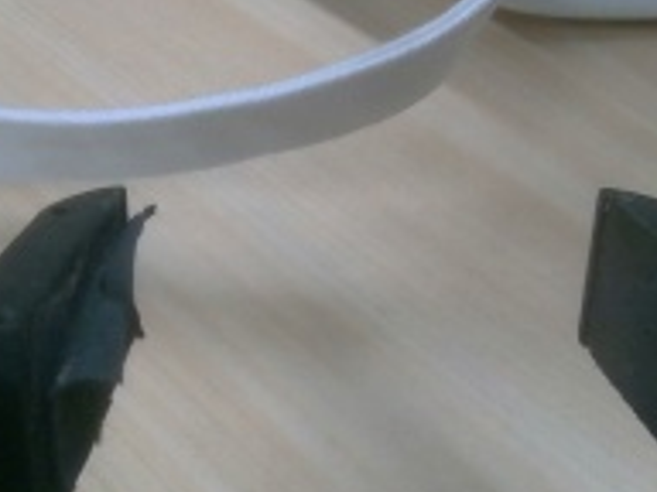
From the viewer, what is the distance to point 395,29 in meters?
0.211

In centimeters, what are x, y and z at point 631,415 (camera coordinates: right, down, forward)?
(6.1, 3.4, 15.6)

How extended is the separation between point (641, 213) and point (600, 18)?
136mm

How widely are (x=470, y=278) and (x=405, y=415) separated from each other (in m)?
0.035

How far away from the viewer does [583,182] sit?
183mm

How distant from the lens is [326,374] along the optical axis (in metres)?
0.163

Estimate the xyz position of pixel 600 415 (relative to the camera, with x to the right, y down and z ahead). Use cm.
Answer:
(5.5, 3.4, 15.6)

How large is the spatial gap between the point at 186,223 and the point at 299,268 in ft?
0.102

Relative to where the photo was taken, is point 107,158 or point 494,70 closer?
point 107,158

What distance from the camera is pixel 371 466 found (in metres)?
0.154

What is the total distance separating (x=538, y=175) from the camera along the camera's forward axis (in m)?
0.184

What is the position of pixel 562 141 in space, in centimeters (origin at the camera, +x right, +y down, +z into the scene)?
(5.9, -2.7, 18.9)

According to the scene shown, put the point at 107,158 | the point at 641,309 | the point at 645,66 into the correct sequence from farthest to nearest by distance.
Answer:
the point at 645,66 → the point at 107,158 → the point at 641,309

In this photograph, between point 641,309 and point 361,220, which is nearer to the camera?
point 641,309

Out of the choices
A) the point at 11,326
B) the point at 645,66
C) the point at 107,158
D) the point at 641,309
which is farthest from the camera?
the point at 645,66

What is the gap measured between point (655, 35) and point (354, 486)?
14.5 cm

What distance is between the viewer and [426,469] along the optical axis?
15.3cm

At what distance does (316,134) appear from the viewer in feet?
0.470

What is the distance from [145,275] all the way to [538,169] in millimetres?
99

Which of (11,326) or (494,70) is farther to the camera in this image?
(494,70)

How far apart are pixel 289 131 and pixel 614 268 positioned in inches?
2.63

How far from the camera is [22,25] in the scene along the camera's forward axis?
221 millimetres

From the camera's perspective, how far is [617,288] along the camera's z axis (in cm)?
9.6
